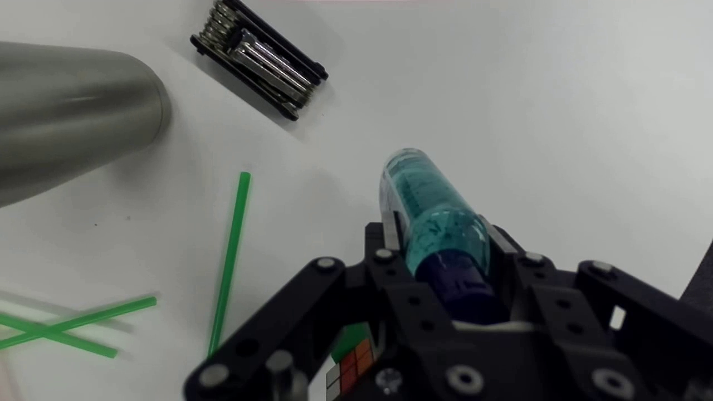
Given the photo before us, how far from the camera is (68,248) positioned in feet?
1.063

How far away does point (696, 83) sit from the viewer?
31.0cm

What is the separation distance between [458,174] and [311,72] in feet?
0.485

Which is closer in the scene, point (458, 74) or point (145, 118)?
point (145, 118)

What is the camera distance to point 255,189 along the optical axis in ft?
1.041

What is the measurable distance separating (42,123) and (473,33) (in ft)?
0.899

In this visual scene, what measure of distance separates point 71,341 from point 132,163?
0.577 feet

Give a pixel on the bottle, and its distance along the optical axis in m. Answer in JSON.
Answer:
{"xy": [429, 192], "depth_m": 0.163}

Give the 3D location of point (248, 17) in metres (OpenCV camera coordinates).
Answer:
(-0.067, -0.120, 0.251)

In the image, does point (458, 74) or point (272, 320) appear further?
point (458, 74)

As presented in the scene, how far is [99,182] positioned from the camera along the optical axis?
0.307 meters

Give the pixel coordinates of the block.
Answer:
(350,370)

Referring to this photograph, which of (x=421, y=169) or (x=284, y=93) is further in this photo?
(x=284, y=93)

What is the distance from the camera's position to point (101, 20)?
269 mm

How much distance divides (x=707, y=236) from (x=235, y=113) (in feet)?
1.448

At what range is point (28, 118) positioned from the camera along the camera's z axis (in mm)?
165

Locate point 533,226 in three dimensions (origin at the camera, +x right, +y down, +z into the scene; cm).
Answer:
(16.5, 2.4, 34.5)

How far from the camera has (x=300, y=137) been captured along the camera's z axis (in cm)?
30.5

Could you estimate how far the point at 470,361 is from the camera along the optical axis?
0.074m
